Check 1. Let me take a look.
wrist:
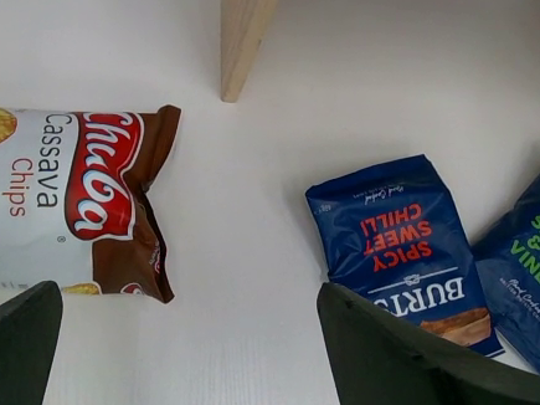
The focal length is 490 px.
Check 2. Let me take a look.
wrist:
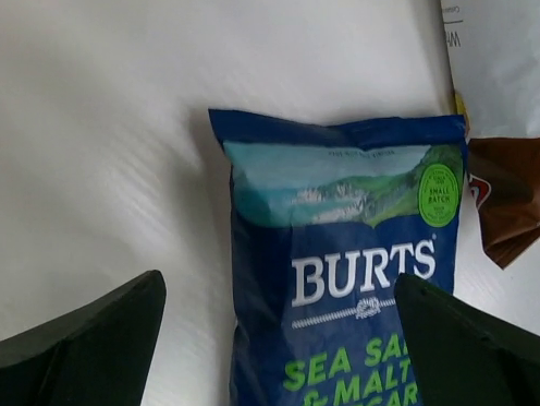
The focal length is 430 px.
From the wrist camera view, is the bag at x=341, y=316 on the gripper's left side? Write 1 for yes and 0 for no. 0
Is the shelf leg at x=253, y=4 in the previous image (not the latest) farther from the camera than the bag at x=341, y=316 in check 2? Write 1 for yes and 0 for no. 1
